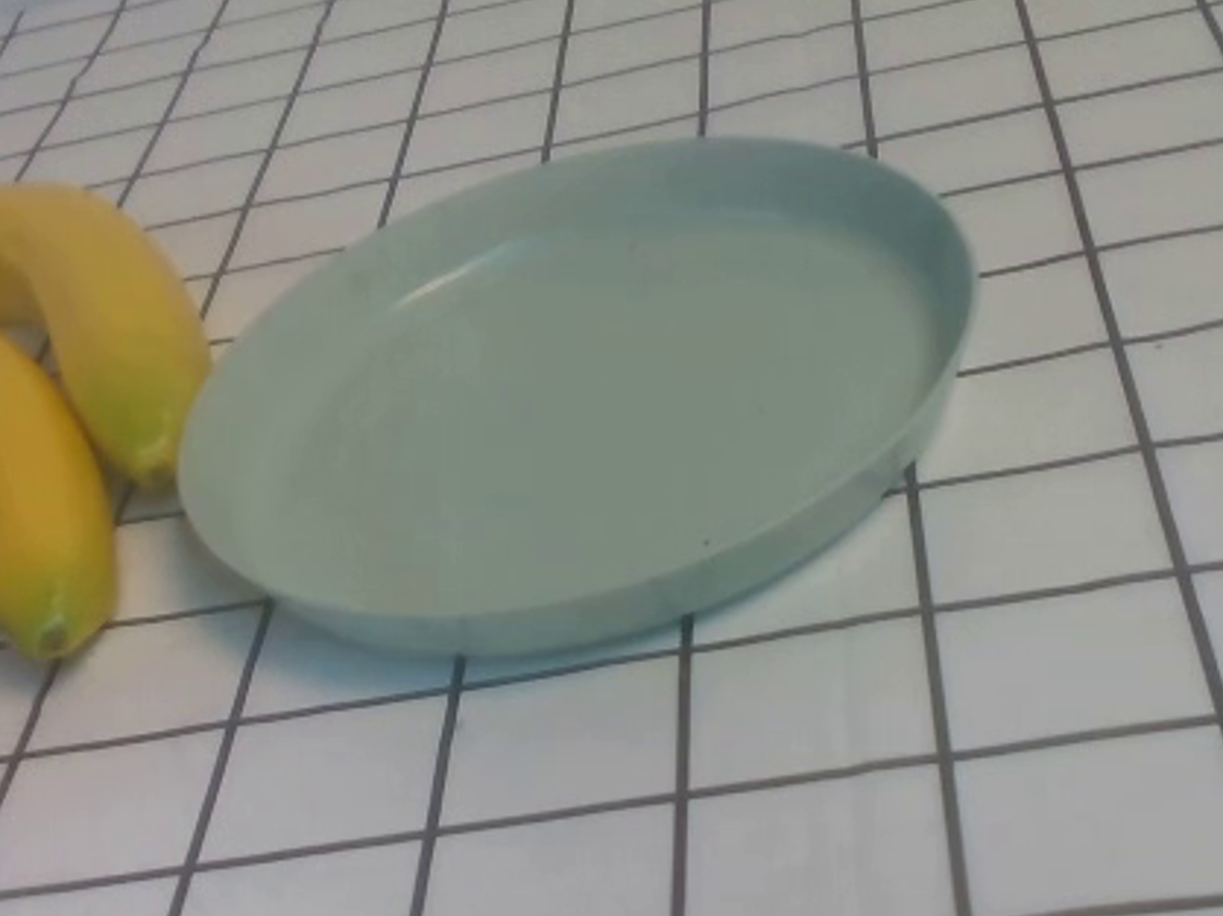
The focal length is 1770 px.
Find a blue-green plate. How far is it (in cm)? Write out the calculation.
Pixel: (586, 396)
Edge pixels: (191, 513), (973, 289)
Size in the image = sqrt((973 - 191)^2 + (513 - 289)^2) = 813 px
Real size: about 18.8 cm
Depth = focal length * real size / size in the image = 1770 * 18.8 / 813 = 40.9 cm
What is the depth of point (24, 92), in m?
0.720
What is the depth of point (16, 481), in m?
0.398
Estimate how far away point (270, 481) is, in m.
0.433
